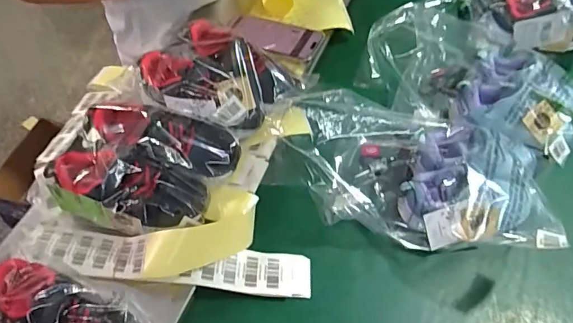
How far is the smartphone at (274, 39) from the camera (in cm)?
68.9
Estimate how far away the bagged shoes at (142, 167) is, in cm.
51.8
